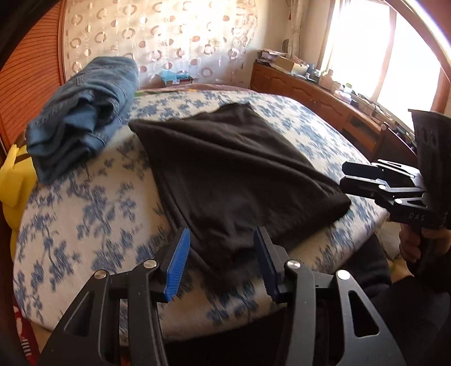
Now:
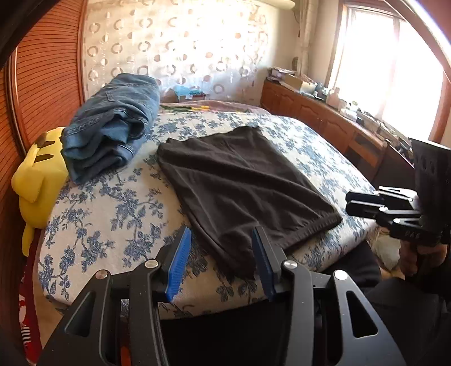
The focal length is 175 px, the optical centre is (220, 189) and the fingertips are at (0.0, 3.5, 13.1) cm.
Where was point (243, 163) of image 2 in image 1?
[232, 144]
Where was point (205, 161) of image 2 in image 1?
[187, 142]
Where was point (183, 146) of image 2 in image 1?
[163, 127]
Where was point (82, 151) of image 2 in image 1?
[47, 145]
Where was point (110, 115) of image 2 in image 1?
[74, 100]
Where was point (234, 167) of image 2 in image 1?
[223, 149]
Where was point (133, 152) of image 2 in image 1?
[104, 140]
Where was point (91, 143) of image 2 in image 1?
[56, 135]
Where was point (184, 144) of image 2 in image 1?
[163, 125]
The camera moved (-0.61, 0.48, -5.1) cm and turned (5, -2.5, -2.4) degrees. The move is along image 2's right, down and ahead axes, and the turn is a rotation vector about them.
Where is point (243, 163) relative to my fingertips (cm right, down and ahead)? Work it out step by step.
Match in image 1: (232, 144)
Lens distortion: small
With the camera's turn undone = (232, 144) rotated by (-5, 2.5, 2.4) degrees = (241, 160)
Parallax in y = 160 - 163 = -3 px, too small to triangulate
Depth by eye ~ 28.3 cm
Right of the camera = (x - centre x) * depth / focal length = (243 - 220) * 28.3 / 175 = 3.7 cm
Down from the camera = (y - centre y) * depth / focal length = (163 - 189) * 28.3 / 175 = -4.2 cm
From the fingertips = (right, down, depth) - fingertips = (3.7, -4.2, 28.3) - (0.0, 3.5, 13.1) = (3.7, -7.7, 15.2) cm
Is that point where the fingertips would close? no
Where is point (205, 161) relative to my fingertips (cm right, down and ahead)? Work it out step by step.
Match in image 1: (187, 142)
Lens distortion: small
With the camera's turn undone = (187, 142) rotated by (-5, 2.5, 2.4) degrees = (197, 157)
Parallax in x = 197 - 205 = -8 px, too small to triangulate
Depth by eye ~ 26.1 cm
Right of the camera = (x - centre x) * depth / focal length = (205 - 220) * 26.1 / 175 = -2.2 cm
Down from the camera = (y - centre y) * depth / focal length = (161 - 189) * 26.1 / 175 = -4.2 cm
From the fingertips = (right, down, depth) - fingertips = (-2.2, -4.2, 26.1) - (0.0, 3.5, 13.1) = (-2.2, -7.7, 13.0) cm
Is that point where the fingertips would close? no
